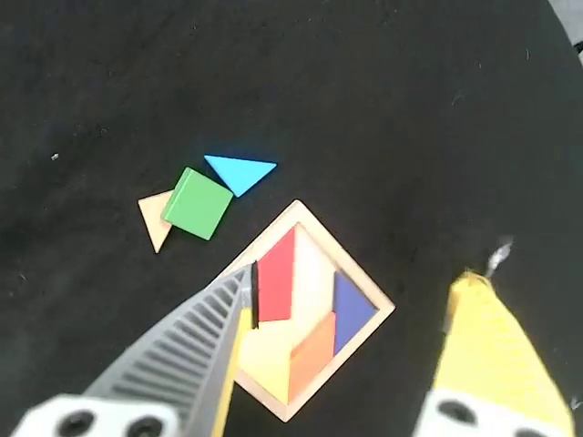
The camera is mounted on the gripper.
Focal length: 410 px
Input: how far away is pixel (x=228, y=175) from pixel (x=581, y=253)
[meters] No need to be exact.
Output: 0.32m
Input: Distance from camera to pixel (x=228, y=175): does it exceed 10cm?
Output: yes
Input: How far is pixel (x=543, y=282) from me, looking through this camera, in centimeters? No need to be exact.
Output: 36cm
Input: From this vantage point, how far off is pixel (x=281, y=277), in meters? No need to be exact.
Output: 0.29m
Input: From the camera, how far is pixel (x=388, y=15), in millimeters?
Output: 292mm
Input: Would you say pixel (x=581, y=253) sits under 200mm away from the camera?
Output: no
